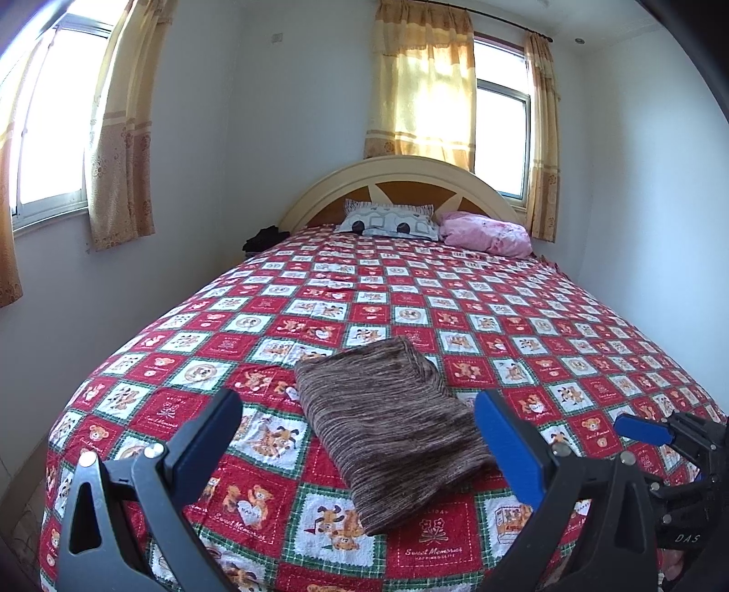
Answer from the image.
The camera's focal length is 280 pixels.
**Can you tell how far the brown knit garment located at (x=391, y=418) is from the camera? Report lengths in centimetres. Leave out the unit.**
30.0

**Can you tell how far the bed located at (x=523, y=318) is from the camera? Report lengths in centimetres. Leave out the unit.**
66.0

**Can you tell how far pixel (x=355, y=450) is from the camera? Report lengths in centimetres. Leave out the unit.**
24.7

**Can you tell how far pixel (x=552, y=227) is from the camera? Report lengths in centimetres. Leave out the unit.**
169.4

